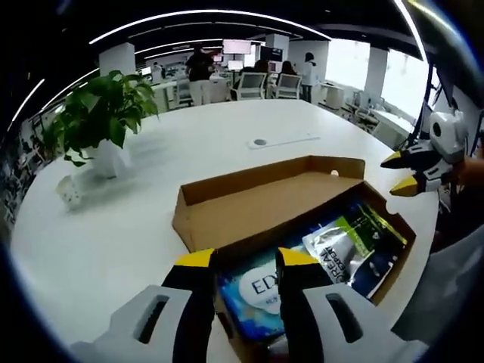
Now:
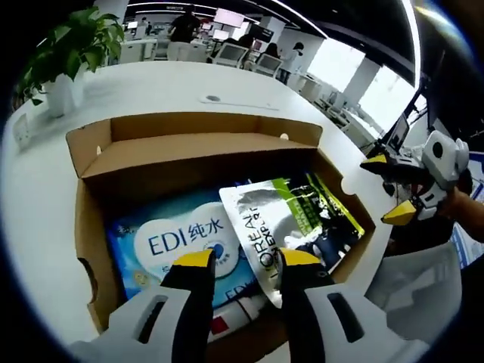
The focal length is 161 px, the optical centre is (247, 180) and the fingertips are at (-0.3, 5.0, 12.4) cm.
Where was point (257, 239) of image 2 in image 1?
[333, 267]
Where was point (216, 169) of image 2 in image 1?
[294, 222]
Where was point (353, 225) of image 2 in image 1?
[398, 239]
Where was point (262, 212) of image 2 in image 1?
[333, 248]
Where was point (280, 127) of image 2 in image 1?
[330, 164]
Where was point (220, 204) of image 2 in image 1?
[303, 248]
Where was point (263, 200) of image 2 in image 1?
[332, 238]
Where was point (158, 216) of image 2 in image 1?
[255, 265]
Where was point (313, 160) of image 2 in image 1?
[362, 192]
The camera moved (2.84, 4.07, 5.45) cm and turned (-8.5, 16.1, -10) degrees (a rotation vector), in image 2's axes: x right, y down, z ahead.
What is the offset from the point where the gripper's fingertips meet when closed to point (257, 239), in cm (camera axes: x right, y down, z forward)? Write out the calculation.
Same point in image 1: (333, 267)
Lens distortion: too large to triangulate
Depth by eye ≈ 12.8 cm
Right of the camera ≈ 0.8 cm
Down from the camera ≈ 5.0 cm
From the fingertips = (right, down, depth) − fingertips = (0.8, 5.0, 12.8) − (-0.3, 5.0, 12.4) = (1.1, 0.0, 0.4) cm
Between the fingers? yes
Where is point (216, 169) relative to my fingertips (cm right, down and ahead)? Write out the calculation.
Same point in image 1: (294, 222)
Lens distortion: too large to triangulate
Depth by eye ≈ 15.3 cm
Right of the camera = (x − centre x) × depth / focal length = (216 − 247) × 15.3 / 161 = -2.9 cm
Down from the camera = (y − centre y) × depth / focal length = (169 − 180) × 15.3 / 161 = -1.0 cm
From the fingertips = (right, down, depth) − fingertips = (-2.9, -1.0, 15.3) − (-0.3, 5.0, 12.4) = (-2.6, -6.0, 2.9) cm
Between the fingers? no
